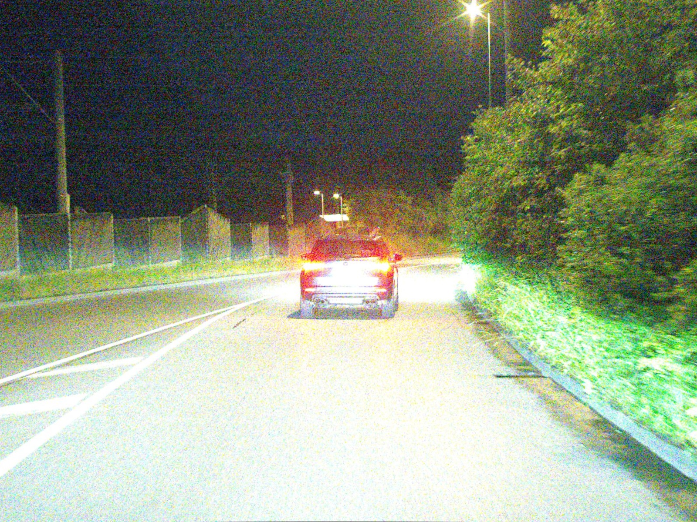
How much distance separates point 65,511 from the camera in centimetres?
858

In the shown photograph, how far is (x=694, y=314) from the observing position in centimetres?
1025

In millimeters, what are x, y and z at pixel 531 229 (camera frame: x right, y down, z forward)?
(2928, -507, 23986)

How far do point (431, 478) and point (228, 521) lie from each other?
6.46 ft

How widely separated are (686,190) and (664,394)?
5.44 feet

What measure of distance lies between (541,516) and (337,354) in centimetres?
1196

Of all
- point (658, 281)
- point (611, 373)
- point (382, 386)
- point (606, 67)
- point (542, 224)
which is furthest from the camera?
point (542, 224)

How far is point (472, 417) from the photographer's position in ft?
42.7

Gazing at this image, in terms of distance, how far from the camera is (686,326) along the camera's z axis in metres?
11.2

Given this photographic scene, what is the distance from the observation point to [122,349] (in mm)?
21074

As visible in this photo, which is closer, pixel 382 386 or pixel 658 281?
pixel 658 281

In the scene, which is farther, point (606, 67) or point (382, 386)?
point (606, 67)

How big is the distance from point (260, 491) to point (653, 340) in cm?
326

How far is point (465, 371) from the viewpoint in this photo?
18048 mm

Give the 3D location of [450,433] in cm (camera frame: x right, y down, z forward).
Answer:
(82, 138, 1202)

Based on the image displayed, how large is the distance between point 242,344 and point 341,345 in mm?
1461

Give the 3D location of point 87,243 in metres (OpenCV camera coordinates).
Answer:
(-7.11, -0.46, 40.56)

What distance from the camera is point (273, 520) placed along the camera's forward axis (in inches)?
324

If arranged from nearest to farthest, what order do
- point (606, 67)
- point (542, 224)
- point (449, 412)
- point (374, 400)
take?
point (449, 412) → point (374, 400) → point (606, 67) → point (542, 224)

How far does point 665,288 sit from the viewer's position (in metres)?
11.3

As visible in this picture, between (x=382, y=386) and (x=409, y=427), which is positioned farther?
(x=382, y=386)

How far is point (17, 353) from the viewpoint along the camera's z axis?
811 inches

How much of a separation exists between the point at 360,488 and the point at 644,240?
3701mm
